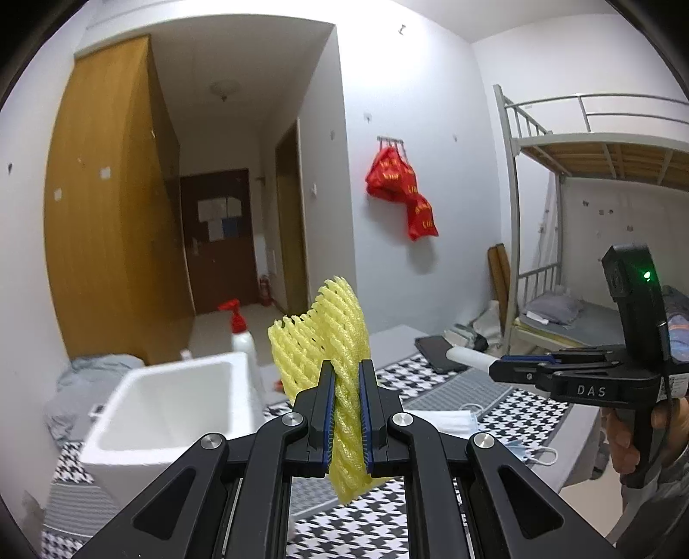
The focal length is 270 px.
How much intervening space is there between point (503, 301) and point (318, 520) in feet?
7.87

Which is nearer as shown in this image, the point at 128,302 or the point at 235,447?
the point at 235,447

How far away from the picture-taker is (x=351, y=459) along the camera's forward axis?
0.303 ft

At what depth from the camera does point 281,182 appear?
2640mm

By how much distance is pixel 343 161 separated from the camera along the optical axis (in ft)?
4.63

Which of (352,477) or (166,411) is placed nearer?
(352,477)

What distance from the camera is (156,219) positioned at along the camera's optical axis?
5.694ft

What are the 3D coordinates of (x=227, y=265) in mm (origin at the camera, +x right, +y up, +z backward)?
(-1747, 503, -3582)

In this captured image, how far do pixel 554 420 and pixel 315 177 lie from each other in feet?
6.37

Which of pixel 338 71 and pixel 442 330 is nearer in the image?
pixel 338 71

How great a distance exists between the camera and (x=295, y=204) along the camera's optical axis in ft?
8.87

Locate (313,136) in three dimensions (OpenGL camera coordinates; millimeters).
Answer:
(-246, 1219, -1698)

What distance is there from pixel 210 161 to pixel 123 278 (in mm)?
2936

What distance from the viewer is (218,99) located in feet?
6.33

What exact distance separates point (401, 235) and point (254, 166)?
2947mm

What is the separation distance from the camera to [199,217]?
323.5cm

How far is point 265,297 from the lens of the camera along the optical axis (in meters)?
3.75

